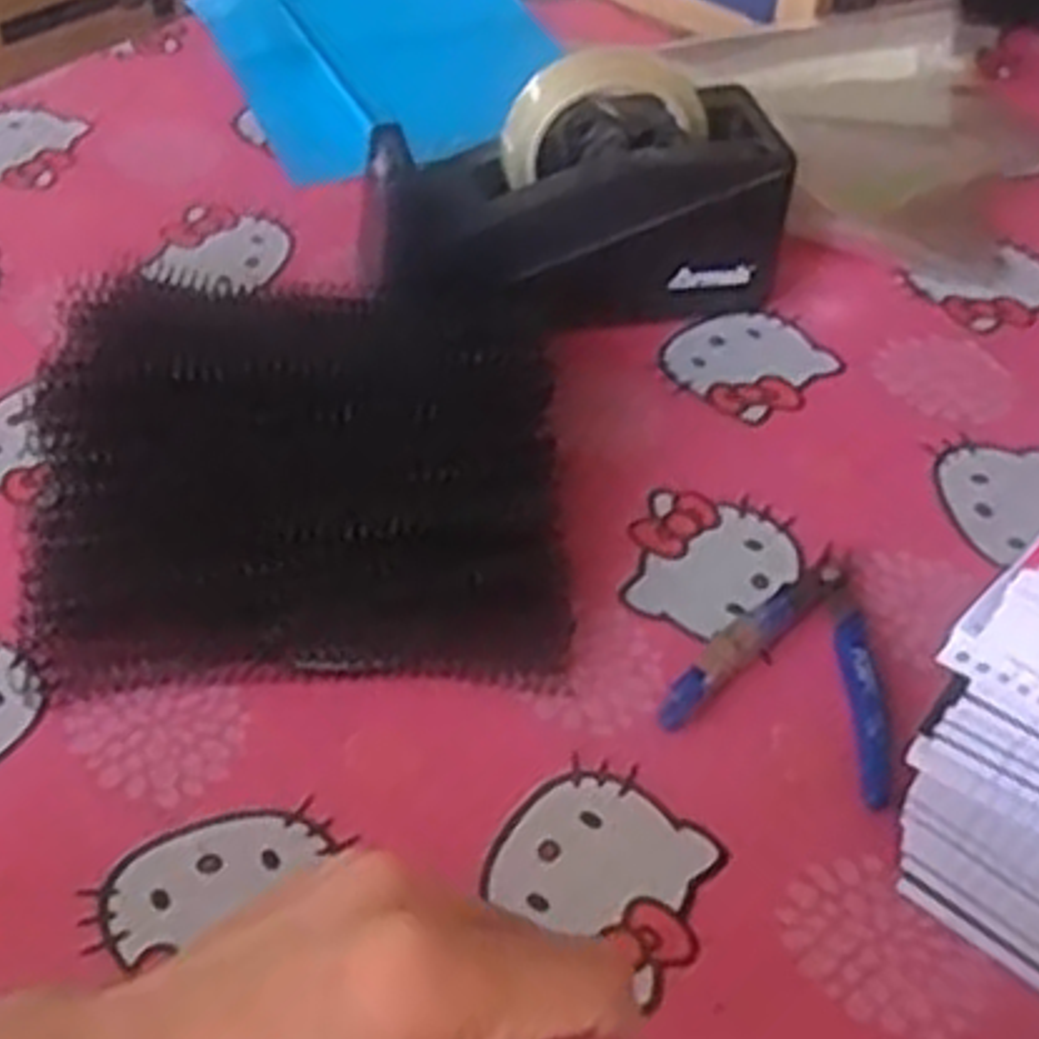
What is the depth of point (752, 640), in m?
0.577
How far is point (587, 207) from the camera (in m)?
0.669
